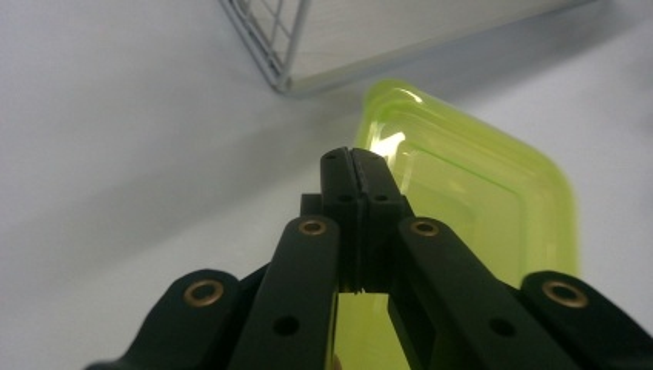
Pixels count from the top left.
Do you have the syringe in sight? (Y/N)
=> N.
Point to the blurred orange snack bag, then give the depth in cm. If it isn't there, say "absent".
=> absent
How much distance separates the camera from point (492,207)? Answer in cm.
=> 18.6 cm.
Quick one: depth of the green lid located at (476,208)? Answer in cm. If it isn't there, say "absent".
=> 18.5 cm.
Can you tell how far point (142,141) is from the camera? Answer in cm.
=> 15.9 cm.
